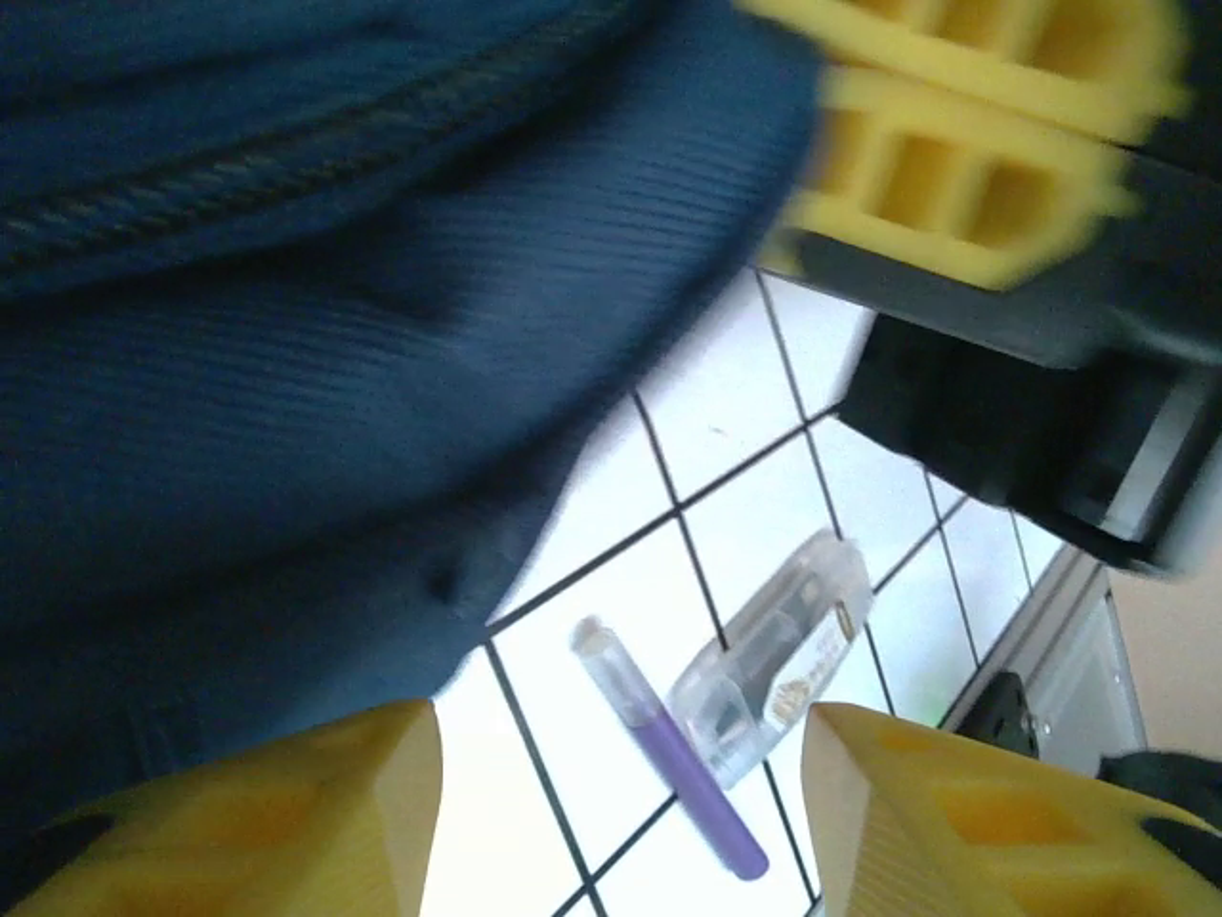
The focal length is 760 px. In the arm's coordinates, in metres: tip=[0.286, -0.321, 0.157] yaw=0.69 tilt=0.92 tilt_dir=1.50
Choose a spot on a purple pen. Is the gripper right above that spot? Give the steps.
Purple pen: pixel (671, 755)
Where the gripper would land: (252, 650)
Offset right in the picture ≈ 0.152 m
Offset up in the picture ≈ -0.048 m
Picture right, in the arm's axes = (cos(yaw), sin(yaw)) = (cos(0.69), sin(0.69)) = (0.771, 0.637)
Picture up, in the arm's axes = (-sin(yaw), cos(yaw)) = (-0.637, 0.771)
Move = offset right · picture right + offset up · picture up = 0.152 · (0.771, 0.637) + (-0.048) · (-0.637, 0.771) = (0.148, 0.060) m
New position = tip + move = (0.286, -0.321) + (0.148, 0.060) = (0.434, -0.261) m
Distance to move = √(0.148² + 0.060²) = 0.160 m
Lined up (within 0.02 m)? 0.160 ≥ 0.02, so no
